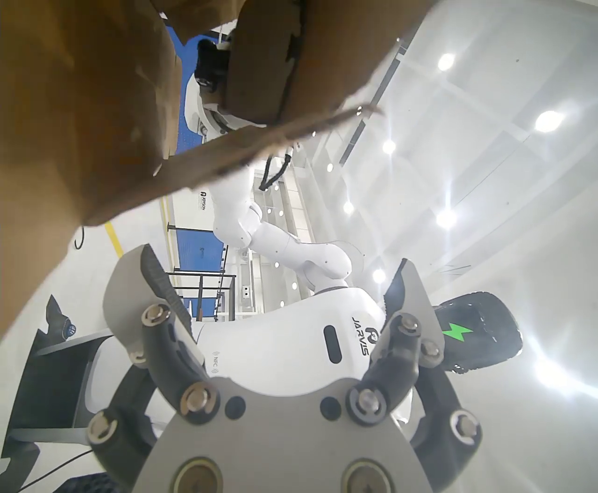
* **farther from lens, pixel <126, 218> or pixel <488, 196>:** Pixel <488, 196>
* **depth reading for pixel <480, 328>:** 0.5 m
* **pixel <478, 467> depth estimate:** 2.7 m
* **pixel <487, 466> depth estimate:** 2.6 m
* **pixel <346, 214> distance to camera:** 5.8 m
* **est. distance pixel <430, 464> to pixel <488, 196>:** 4.6 m
